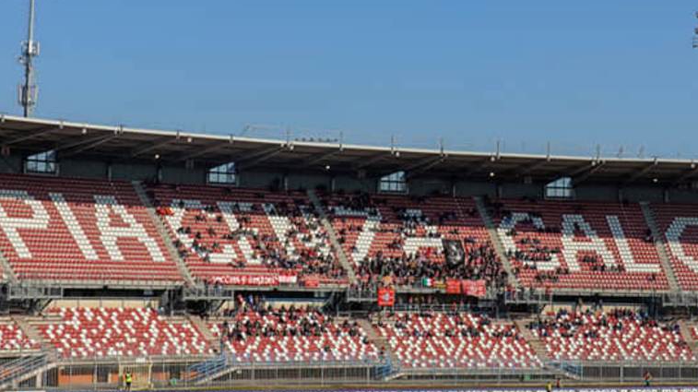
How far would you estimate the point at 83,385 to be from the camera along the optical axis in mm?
72158

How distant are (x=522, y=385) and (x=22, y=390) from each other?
102 ft

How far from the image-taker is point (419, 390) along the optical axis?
73404mm

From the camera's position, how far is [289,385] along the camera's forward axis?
7639cm

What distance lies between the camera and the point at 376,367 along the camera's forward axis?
79149 millimetres

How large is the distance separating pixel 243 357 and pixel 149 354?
6228 millimetres

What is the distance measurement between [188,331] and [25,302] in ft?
34.2

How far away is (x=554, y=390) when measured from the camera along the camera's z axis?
75853 mm

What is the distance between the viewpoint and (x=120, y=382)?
240ft

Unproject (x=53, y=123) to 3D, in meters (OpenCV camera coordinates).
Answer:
(-18.94, -4.70, 78.92)

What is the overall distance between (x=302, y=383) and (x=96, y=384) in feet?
41.6

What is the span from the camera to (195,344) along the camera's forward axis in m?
78.9

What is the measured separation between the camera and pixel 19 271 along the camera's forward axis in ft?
257

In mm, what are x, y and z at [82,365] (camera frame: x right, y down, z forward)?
(-15551, 9902, 72248)

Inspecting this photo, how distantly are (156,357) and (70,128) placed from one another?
16.2 metres

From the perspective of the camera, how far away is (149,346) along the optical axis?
253ft

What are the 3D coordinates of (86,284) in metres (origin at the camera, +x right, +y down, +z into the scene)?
(-17.04, 5.73, 80.07)

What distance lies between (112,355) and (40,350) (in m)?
4.27
